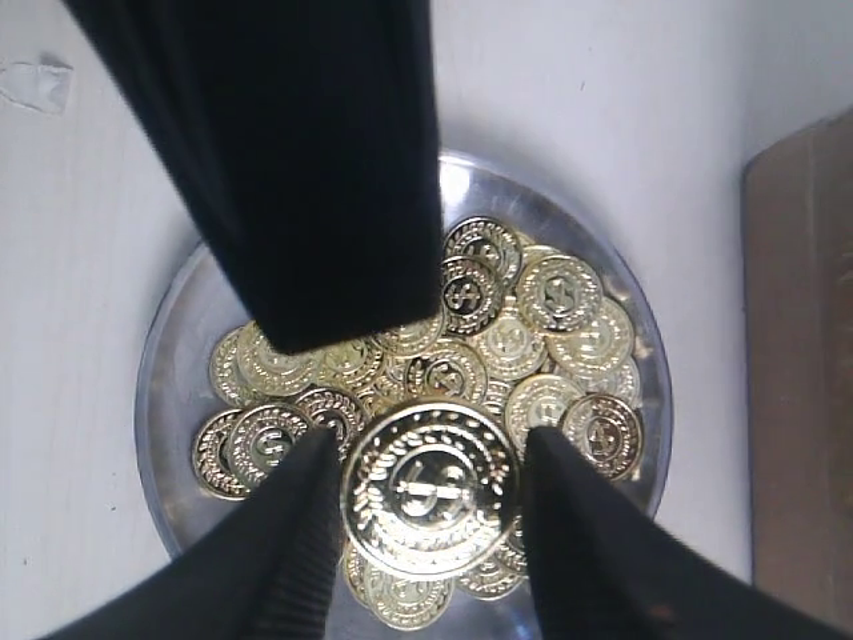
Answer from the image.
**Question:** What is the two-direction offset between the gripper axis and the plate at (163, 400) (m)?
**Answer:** The in-plane displacement from the gripper axis to the plate at (163, 400) amounts to 0.098 m to the left and 0.051 m down.

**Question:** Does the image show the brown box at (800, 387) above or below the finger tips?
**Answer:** In the image, the brown box at (800, 387) is above the finger tips.

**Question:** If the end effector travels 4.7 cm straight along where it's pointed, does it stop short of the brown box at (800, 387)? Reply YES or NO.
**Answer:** YES

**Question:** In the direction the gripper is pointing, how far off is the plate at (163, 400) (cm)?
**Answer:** Approximately 11.9 cm.

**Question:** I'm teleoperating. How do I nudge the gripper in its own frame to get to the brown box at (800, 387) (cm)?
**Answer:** It's 13.3 cm to the right, 4.0 cm down and 10.6 cm forward.

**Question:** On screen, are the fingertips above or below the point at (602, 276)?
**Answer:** The fingertips appear below the point at (602, 276) in the photo.

